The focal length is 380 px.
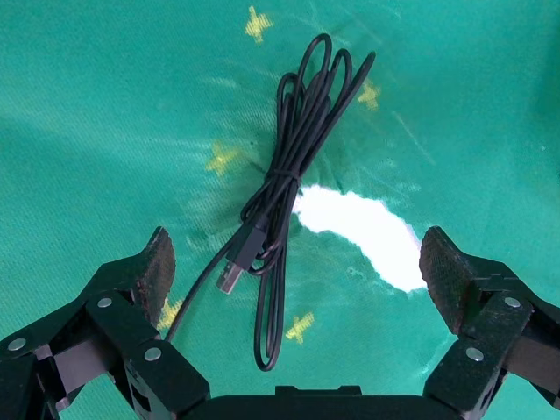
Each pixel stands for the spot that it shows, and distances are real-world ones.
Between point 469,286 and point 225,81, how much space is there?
0.14 meters

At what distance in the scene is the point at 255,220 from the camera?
0.18 metres

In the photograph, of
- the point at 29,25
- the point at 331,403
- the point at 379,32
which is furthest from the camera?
the point at 379,32

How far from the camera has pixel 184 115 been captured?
186 mm

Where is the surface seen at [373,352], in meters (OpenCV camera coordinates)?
(0.054, 0.082, 0.219)

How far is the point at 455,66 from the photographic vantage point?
0.23 metres

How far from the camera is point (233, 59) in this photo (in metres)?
0.19

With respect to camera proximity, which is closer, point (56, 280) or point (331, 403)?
point (331, 403)

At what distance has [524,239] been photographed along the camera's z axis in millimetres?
252

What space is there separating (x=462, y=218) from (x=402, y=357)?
0.09 m

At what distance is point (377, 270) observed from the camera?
219 mm

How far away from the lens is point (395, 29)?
221 mm

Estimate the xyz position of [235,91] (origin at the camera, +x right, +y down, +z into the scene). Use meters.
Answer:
(-0.023, -0.060, 0.193)

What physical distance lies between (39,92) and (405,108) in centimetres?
18.8

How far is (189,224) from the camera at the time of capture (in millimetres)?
187

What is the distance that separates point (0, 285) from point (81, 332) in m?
0.10

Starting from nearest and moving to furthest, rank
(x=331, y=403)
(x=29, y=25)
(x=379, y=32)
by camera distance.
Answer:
(x=331, y=403) < (x=29, y=25) < (x=379, y=32)

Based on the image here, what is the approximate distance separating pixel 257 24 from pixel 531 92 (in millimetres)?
185

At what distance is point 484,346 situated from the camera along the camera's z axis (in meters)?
0.08

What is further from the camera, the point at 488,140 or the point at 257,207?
the point at 488,140

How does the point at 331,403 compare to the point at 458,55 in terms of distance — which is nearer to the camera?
the point at 331,403

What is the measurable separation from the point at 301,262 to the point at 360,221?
41 mm

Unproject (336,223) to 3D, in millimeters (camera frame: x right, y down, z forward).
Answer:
(31, 7, 211)
